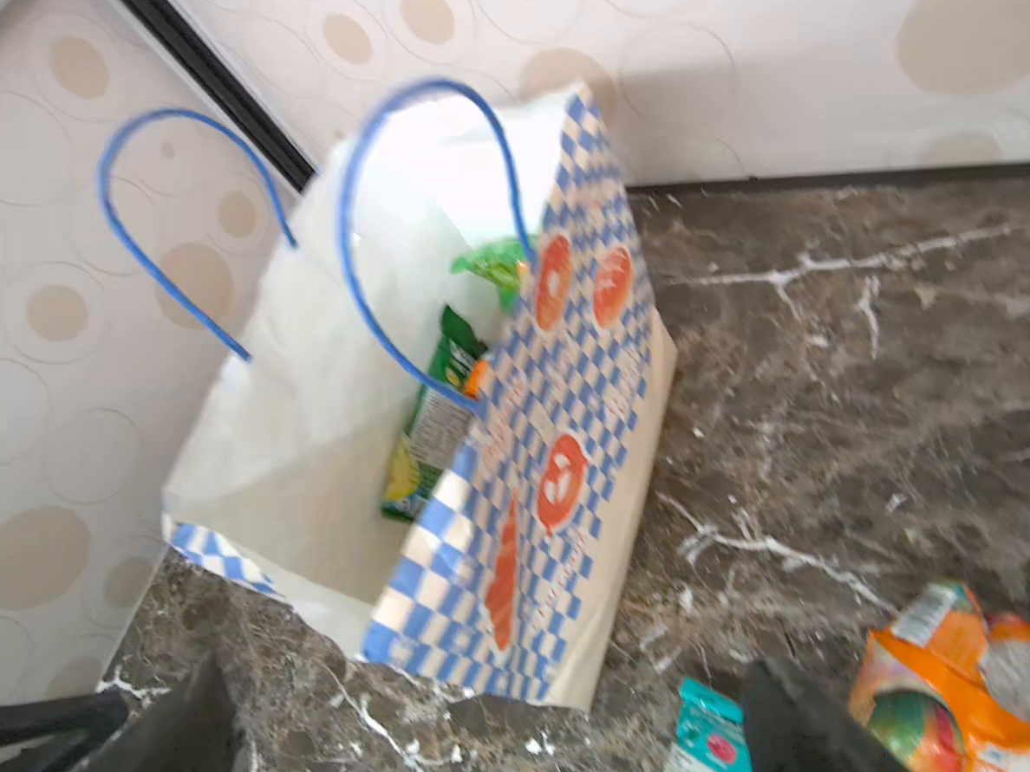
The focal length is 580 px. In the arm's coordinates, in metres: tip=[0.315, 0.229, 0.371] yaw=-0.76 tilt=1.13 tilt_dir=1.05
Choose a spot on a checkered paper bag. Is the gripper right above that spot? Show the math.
Checkered paper bag: at (478, 597)
Where the gripper would land: (746, 770)
Error right in the image ≈ -0.071 m
Error up in the image ≈ 0.051 m
Image right, in the arm's axes = (cos(yaw), sin(yaw)) = (cos(-0.76), sin(-0.76)) = (0.725, -0.689)
Image up, in the arm's axes = (-sin(yaw), cos(yaw)) = (0.689, 0.725)
Move = error right × image right + error up × image up = -0.071 × (0.725, -0.689) + 0.051 × (0.689, 0.725) = (-0.016, 0.086) m
New position = tip + move = (0.315, 0.229) + (-0.016, 0.086) = (0.299, 0.315) m
Length of the move = √((-0.016)² + 0.086²) = 0.087 m
Lined up (within 0.02 m)? 0.087 ≥ 0.02, so no
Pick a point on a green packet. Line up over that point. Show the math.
Green packet: at (437, 424)
Where the gripper would land: (746, 770)
Error right in the image ≈ -0.169 m
Error up in the image ≈ 0.210 m
Image right, in the arm's axes = (cos(yaw), sin(yaw)) = (cos(-0.76), sin(-0.76)) = (0.725, -0.689)
Image up, in the arm's axes = (-sin(yaw), cos(yaw)) = (0.689, 0.725)
Move = error right × image right + error up × image up = -0.169 × (0.725, -0.689) + 0.210 × (0.689, 0.725) = (0.022, 0.269) m
New position = tip + move = (0.315, 0.229) + (0.022, 0.269) = (0.337, 0.498) m
Length of the move = √(0.022² + 0.269²) = 0.270 m
Lined up before moving (within 0.02 m)? 0.270 ≥ 0.02, so no
